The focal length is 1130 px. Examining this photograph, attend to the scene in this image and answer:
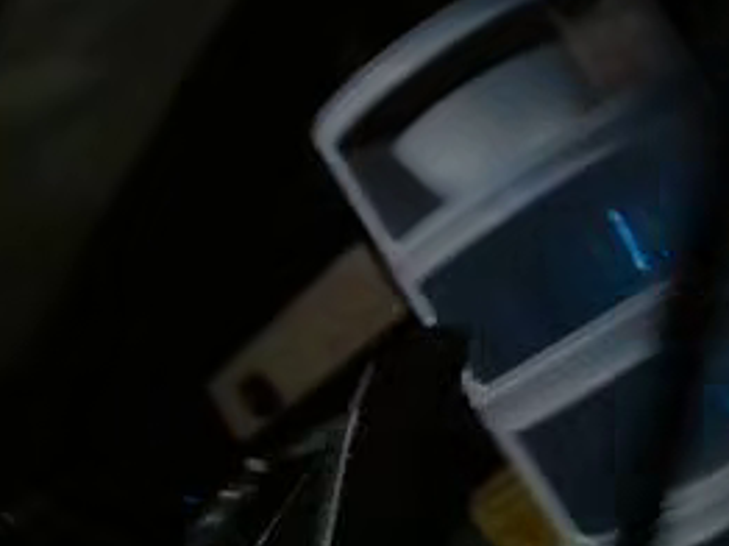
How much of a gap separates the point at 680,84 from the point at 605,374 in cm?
17.4

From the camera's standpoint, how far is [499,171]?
24.61 inches

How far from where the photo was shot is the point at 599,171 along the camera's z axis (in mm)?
624

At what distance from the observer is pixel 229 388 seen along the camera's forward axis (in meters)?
1.290

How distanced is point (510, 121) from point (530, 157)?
2.5cm

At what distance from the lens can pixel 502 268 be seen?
2.085 ft

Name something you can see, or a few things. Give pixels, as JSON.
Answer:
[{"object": "rod", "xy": [705, 232]}]

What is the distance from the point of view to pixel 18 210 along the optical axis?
104.6cm

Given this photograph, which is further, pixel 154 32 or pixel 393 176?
pixel 154 32

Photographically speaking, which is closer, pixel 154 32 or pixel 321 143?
pixel 321 143

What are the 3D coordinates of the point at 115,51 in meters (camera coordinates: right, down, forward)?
(-0.185, -0.168, 0.866)

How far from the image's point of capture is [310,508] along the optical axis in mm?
80

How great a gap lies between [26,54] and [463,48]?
0.320 m

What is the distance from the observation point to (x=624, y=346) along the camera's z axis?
0.612m

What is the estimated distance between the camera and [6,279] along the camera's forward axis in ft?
3.954

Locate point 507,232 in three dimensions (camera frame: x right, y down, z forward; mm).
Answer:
(80, -24, 629)

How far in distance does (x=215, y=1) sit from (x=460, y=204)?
1.162ft
